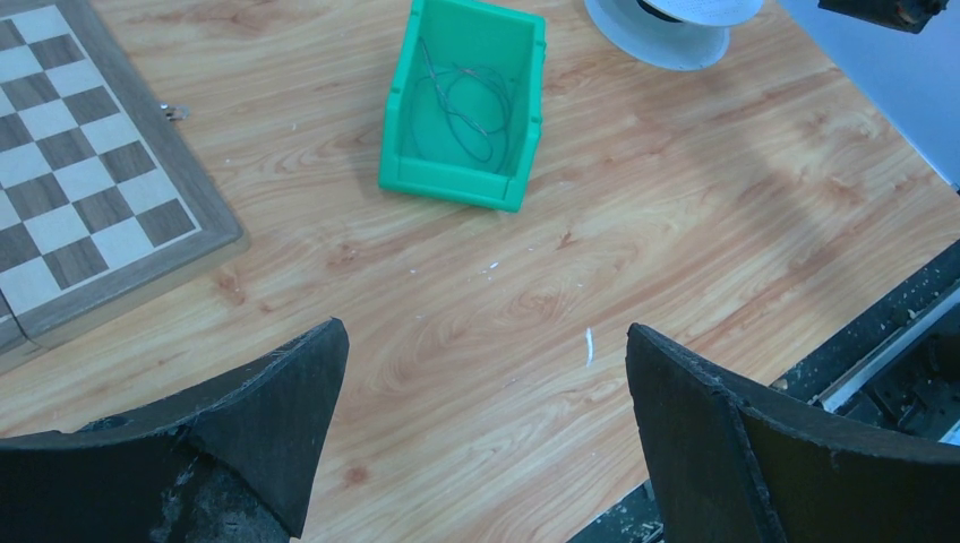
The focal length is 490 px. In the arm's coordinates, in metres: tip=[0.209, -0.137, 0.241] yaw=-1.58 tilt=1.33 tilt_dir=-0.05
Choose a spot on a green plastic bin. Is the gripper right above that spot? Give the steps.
Green plastic bin: pixel (461, 118)
Spot straight below the gripper: (427, 434)
Error right in the picture ≈ 0.013 m
Error up in the picture ≈ 0.297 m
Picture right, in the arm's axes = (cos(yaw), sin(yaw)) = (cos(-1.58), sin(-1.58)) = (-0.009, -1.000)
Picture up, in the arm's axes = (-sin(yaw), cos(yaw)) = (1.000, -0.009)
Move = error right · picture right + error up · picture up = 0.013 · (-0.009, -1.000) + 0.297 · (1.000, -0.009) = (0.297, -0.016) m
Goal = tip + move = (0.209, -0.137) + (0.297, -0.016) = (0.506, -0.153) m
Length of the move = √(0.297² + (-0.016)²) = 0.297 m
Lined up (within 0.02 m)? 0.297 ≥ 0.02, so no
